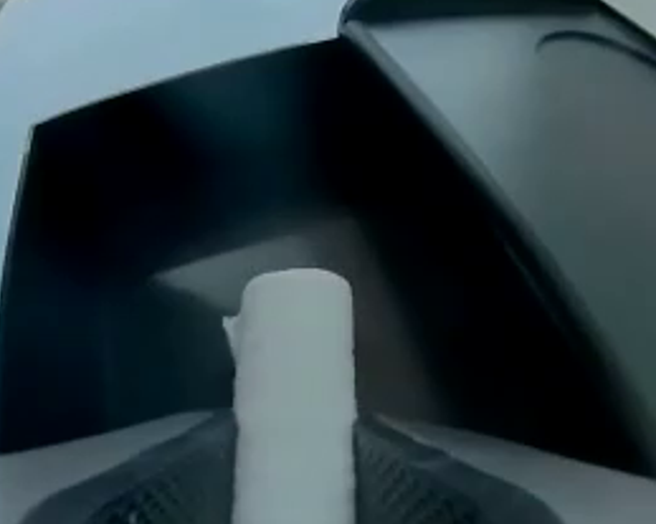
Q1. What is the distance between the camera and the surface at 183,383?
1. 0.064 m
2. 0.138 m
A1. 2.

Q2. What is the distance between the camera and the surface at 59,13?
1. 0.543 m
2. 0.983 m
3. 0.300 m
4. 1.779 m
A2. 3.

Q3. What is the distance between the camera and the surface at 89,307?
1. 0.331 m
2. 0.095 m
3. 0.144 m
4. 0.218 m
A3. 3.

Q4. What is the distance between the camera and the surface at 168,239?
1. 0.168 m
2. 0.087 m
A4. 1.

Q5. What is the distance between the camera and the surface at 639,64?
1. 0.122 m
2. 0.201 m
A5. 1.

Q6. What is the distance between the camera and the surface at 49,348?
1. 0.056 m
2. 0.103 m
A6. 2.

